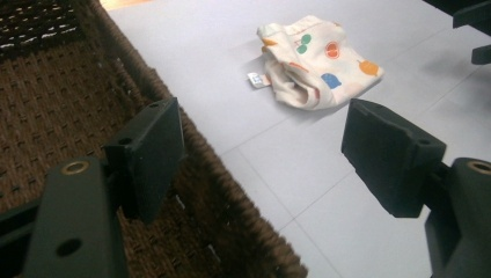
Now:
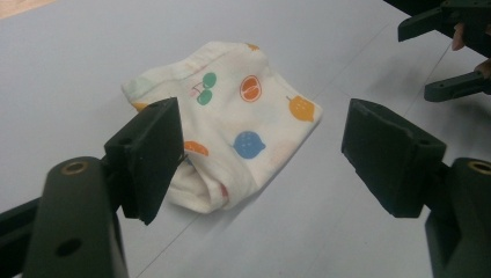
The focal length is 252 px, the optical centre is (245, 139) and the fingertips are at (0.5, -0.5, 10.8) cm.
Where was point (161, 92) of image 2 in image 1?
[279, 37]
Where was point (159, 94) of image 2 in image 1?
[278, 38]
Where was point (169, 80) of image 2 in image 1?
[283, 32]
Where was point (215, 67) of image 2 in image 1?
[311, 31]
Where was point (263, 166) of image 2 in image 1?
[340, 93]
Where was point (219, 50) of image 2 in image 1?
[314, 21]
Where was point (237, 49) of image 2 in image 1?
[327, 22]
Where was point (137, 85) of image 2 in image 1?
[266, 29]
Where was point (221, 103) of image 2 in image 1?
[312, 55]
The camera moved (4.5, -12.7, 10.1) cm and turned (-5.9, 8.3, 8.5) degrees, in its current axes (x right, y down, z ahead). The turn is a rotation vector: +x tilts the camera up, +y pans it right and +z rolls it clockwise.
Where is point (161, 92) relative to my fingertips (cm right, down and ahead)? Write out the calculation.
Match in image 1: (279, 37)
Lens distortion: small
Corrected for the turn = (279, 37) rotated by (5.9, -8.3, -8.5) degrees = (225, 5)
Disparity in y = 5 - 92 = -87 px
Pixels from centre = 5 - 139 = -134 px
Depth = (focal length * move down - pixels from centre * move ahead) / disparity = (252 * (-12.7) - (-134) * 10.1) / (-87) = (-3200.4 - (-1353.4)) / (-87) = -1847 / (-87) = 21.2 cm
Right of the camera = (x - centre x) * depth / focal length = (161 - 245) * 21.2 / 252 = -7.1 cm
Down from the camera = (y - centre y) * depth / focal length = (92 - 139) * 21.2 / 252 = -4.0 cm
Offset = (right, down, depth) - fingertips = (-7.1, -4.0, 21.2) - (0.5, -0.5, 10.8) = (-7.6, -3.5, 10.4) cm
Would closing now pinch that exact spot? no
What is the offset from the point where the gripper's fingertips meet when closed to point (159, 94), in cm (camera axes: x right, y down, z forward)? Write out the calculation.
Match in image 1: (278, 38)
Lens distortion: small
Corrected for the turn = (278, 38) rotated by (5.9, -8.3, -8.5) degrees = (224, 6)
Disparity in y = 6 - 94 = -88 px
Pixels from centre = 6 - 139 = -133 px
Depth = (focal length * move down - pixels from centre * move ahead) / disparity = (252 * (-12.7) - (-133) * 10.1) / (-88) = (-3200.4 - (-1343.3)) / (-88) = -1857.1 / (-88) = 21.1 cm
Right of the camera = (x - centre x) * depth / focal length = (159 - 245) * 21.1 / 252 = -7.2 cm
Down from the camera = (y - centre y) * depth / focal length = (94 - 139) * 21.1 / 252 = -3.8 cm
Offset = (right, down, depth) - fingertips = (-7.2, -3.8, 21.1) - (0.5, -0.5, 10.8) = (-7.7, -3.3, 10.3) cm
Would closing now pinch that exact spot? no
